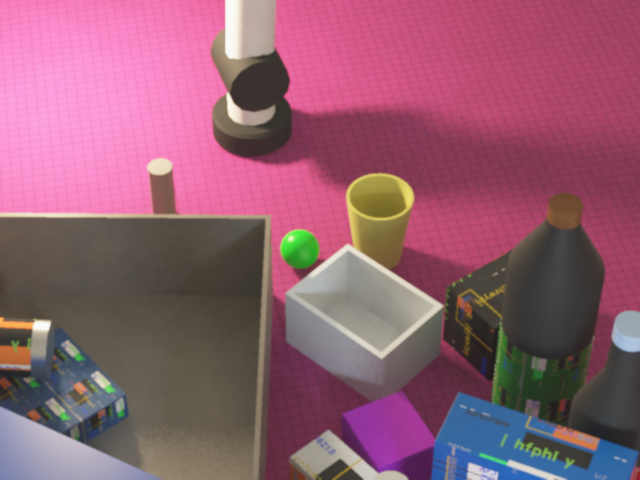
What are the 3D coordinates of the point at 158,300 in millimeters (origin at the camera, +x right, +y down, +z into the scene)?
(-175, 66, 1736)

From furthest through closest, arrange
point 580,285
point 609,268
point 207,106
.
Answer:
point 207,106
point 609,268
point 580,285

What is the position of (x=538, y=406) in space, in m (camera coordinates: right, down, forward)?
(0.208, 0.159, 1.526)

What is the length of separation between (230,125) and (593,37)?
50.7cm

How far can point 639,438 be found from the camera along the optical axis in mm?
1367

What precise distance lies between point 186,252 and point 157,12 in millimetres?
519

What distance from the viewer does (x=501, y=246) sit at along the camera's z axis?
5.899 feet

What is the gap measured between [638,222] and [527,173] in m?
0.14

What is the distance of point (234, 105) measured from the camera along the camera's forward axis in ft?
6.16

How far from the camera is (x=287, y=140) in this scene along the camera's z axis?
1916 millimetres

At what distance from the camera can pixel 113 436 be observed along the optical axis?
160.5cm

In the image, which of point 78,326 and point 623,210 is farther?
point 623,210

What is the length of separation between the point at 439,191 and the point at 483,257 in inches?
4.55

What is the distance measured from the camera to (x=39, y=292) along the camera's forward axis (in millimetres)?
1742

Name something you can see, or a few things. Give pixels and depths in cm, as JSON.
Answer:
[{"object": "box", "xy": [390, 437], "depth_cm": 154.4}, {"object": "cup", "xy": [379, 216], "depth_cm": 178.2}]

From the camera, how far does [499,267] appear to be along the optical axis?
65.41 inches

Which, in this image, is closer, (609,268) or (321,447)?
(321,447)

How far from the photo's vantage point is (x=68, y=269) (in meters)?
1.72
